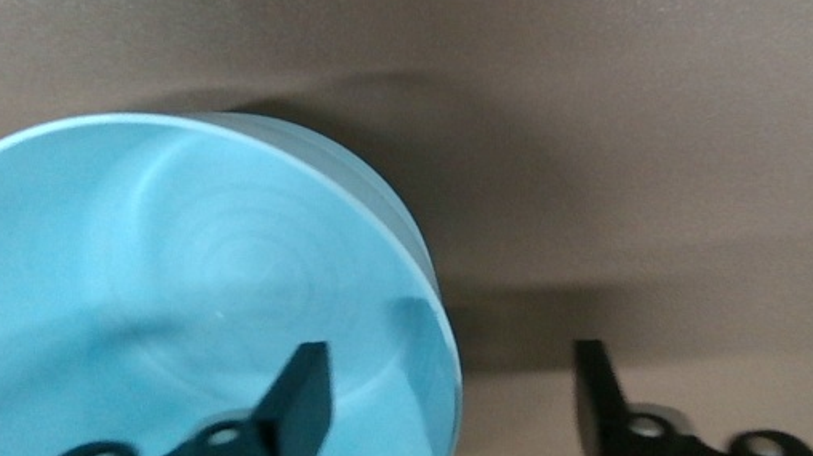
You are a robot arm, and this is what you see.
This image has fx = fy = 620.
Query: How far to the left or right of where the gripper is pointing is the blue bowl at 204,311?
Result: left 7.3 centimeters
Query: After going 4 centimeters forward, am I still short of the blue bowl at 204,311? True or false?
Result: false
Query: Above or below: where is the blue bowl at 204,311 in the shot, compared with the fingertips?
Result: above
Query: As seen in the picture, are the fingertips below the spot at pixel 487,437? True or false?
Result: false
